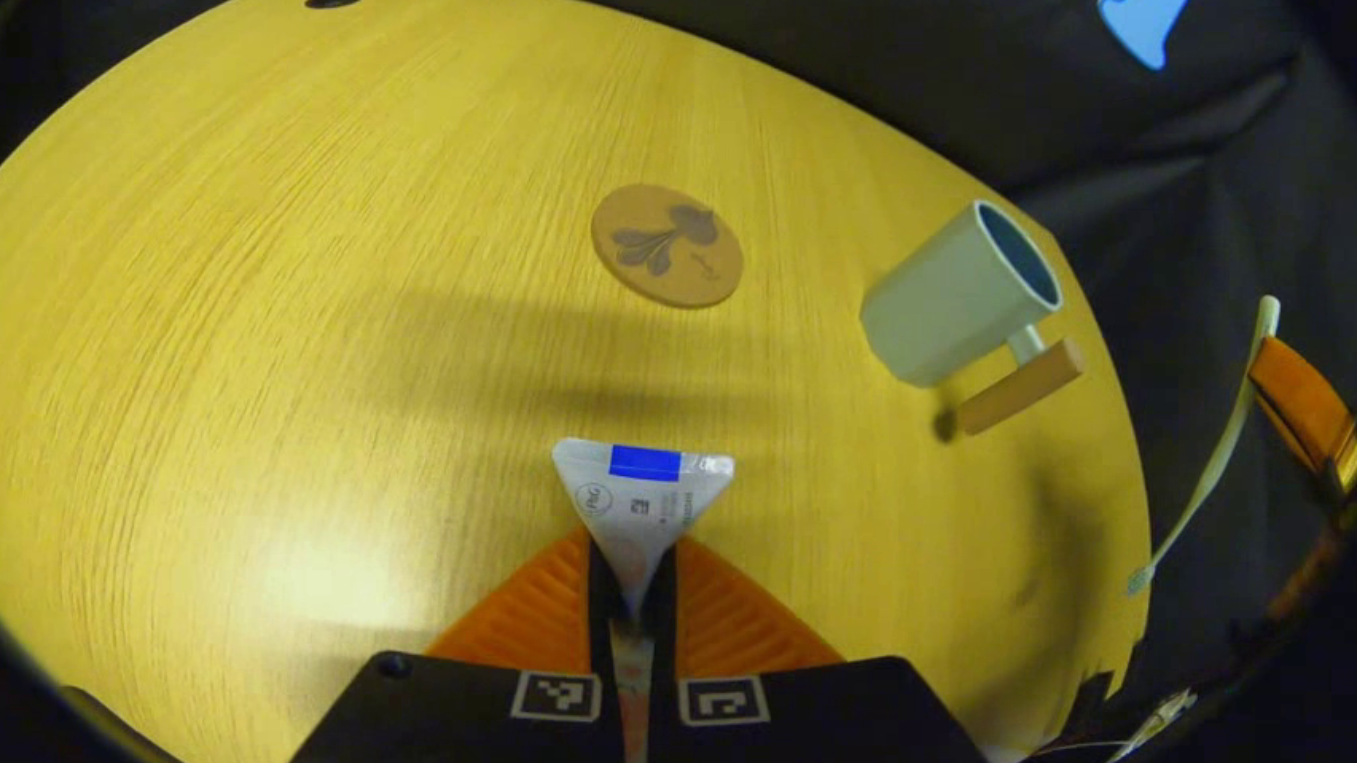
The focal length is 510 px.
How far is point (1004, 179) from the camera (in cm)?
56.1
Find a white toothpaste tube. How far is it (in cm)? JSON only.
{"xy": [639, 489], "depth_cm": 13.1}
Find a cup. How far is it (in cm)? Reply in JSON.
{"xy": [965, 298], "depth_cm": 22.2}
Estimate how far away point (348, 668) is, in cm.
11.3
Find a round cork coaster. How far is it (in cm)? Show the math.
Location: (668, 247)
Edges: (596, 210), (738, 281)
Size in pixels = √((738 - 596)² + (281 - 210)²) = 159 px
Real size ≈ 9.0 cm
Distance = focal length × real size / size in pixels = 510 × 9.0 / 159 = 28.9 cm
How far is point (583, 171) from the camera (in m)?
0.28
